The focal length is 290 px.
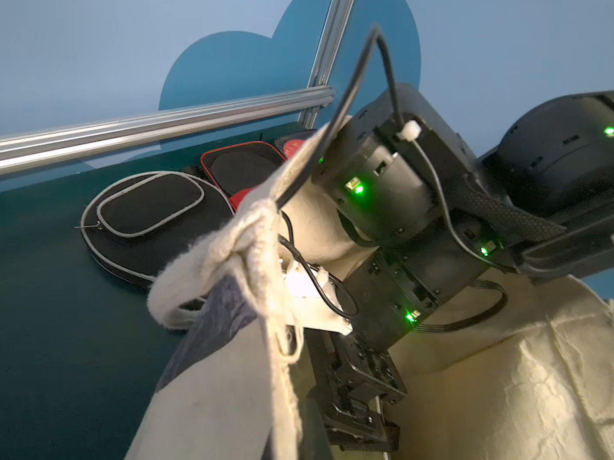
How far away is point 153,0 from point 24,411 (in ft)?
1.578

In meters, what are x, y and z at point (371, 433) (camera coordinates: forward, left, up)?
(0.180, -0.040, -0.119)

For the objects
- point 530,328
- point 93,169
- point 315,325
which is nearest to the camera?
point 315,325

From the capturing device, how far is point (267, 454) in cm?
7.3

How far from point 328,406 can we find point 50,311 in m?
0.320

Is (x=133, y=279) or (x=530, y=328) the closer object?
(x=530, y=328)

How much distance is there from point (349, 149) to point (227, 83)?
0.521m

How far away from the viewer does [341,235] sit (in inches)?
7.83

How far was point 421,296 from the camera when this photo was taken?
0.587 feet

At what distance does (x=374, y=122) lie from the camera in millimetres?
142

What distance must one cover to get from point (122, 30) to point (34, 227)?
0.897 ft

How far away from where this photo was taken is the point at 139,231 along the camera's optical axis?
14.25 inches

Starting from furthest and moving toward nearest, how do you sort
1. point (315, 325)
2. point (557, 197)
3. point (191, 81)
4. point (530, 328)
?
point (191, 81) → point (530, 328) → point (315, 325) → point (557, 197)

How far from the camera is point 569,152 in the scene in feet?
0.461

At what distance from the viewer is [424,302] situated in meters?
0.178

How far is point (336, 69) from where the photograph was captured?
721 millimetres

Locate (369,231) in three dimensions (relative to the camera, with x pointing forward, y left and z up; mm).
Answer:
(160, -33, -1)

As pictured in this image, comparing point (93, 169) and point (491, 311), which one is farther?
point (93, 169)

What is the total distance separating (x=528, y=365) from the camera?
21.2 centimetres

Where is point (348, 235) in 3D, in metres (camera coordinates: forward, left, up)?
(0.197, -0.027, -0.004)

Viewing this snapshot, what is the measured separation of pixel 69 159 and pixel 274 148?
13.20 inches

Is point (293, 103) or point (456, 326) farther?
point (293, 103)

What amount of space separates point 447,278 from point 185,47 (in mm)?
514
